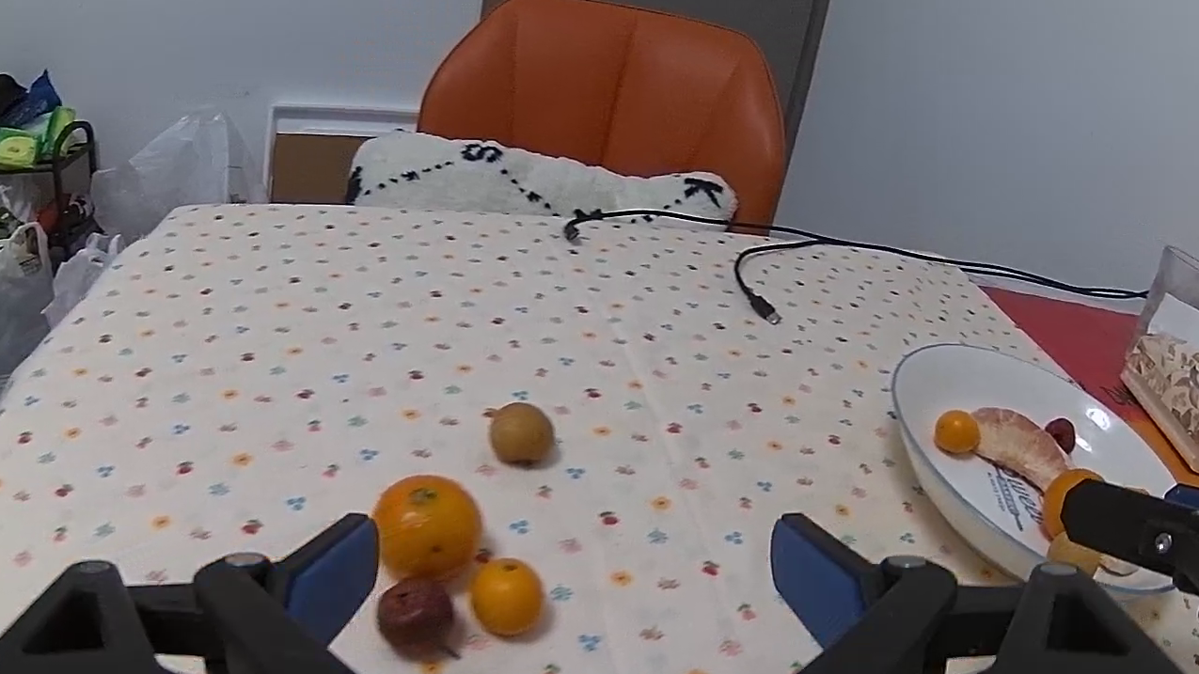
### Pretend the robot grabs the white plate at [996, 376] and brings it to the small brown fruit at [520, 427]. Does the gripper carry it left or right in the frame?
Left

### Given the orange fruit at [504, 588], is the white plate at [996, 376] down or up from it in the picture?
Up

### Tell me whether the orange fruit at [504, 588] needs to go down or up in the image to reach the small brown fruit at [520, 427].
Up

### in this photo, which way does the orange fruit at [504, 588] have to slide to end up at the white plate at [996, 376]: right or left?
Right

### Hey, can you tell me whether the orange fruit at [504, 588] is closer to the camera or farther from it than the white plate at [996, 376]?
Closer

